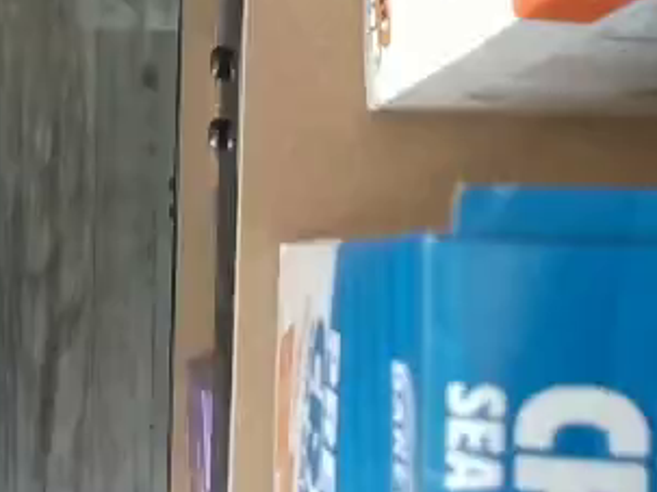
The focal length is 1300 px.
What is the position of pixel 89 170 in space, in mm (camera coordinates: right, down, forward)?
(-188, -60, 1024)

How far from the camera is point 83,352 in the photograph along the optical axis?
1.021m

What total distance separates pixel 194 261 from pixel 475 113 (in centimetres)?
66.1

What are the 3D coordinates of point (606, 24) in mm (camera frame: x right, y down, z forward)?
(41, -32, 192)

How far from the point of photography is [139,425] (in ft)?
3.369

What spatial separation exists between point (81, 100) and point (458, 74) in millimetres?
810

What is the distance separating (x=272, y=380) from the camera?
0.316 m

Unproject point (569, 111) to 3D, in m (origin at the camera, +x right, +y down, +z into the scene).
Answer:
(0.057, -0.032, 0.309)

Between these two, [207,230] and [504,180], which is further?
[207,230]

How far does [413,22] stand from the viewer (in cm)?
26.1

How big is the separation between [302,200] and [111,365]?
73.5cm

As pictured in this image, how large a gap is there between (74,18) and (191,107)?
137mm

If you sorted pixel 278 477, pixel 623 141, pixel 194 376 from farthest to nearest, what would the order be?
1. pixel 194 376
2. pixel 623 141
3. pixel 278 477

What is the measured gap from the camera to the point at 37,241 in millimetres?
1017

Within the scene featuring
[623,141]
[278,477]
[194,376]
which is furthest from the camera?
[194,376]

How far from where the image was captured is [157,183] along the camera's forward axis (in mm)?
1032

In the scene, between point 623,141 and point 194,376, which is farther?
point 194,376

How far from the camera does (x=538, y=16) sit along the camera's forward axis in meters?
0.188

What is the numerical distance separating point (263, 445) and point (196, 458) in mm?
538

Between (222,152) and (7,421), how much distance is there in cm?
70.1

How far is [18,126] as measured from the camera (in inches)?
40.02

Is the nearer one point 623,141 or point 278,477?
point 278,477

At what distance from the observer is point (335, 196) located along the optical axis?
0.317 meters
